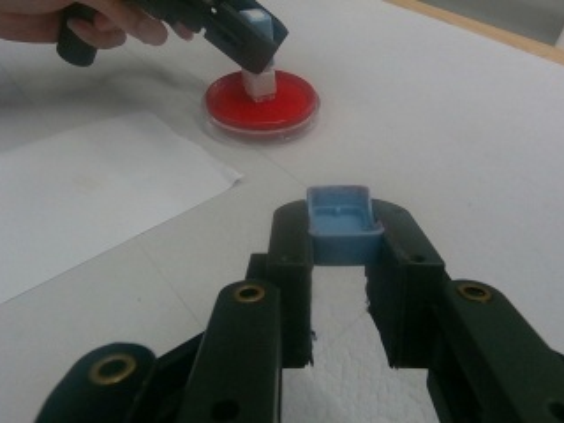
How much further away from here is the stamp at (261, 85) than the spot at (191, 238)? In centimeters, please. 5.8
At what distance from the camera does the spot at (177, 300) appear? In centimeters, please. 16.9
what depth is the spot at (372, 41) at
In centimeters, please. 36.5
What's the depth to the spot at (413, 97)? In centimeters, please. 29.3
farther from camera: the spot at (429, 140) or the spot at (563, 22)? spot at (563, 22)
